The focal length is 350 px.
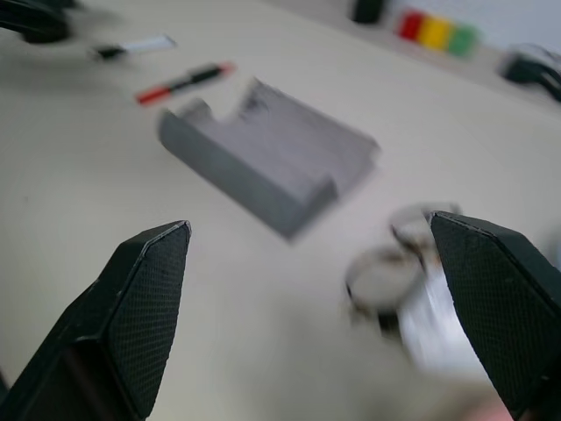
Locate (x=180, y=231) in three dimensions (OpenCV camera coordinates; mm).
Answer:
(-26, 6, 93)

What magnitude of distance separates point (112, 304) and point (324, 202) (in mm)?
238

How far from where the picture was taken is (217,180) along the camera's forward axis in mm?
269

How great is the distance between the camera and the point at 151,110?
362 mm

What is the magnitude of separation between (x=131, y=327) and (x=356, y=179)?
276 millimetres

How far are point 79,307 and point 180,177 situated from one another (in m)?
0.24

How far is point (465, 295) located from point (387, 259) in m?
0.18

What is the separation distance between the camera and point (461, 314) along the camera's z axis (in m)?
0.09

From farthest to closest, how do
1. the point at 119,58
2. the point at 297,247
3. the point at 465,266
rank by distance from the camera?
the point at 119,58 → the point at 297,247 → the point at 465,266

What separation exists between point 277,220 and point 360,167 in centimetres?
11.2

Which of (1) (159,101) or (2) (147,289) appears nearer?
(2) (147,289)

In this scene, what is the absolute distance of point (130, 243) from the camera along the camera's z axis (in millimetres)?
75

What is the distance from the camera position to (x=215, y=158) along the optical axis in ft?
0.88

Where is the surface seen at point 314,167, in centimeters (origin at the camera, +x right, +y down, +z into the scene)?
(3.3, -3.8, 31.7)

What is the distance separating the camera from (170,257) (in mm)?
85

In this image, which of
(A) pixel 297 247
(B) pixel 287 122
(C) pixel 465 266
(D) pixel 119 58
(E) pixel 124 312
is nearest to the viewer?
(E) pixel 124 312

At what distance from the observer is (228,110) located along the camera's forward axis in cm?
38.1

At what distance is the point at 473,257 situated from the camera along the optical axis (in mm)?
79

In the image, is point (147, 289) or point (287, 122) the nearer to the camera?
point (147, 289)

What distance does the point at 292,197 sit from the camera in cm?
27.3

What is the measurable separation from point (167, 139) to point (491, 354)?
27.4cm

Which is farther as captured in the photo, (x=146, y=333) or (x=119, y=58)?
(x=119, y=58)

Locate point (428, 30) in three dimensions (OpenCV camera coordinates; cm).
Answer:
(25.9, -30.7, 59.3)
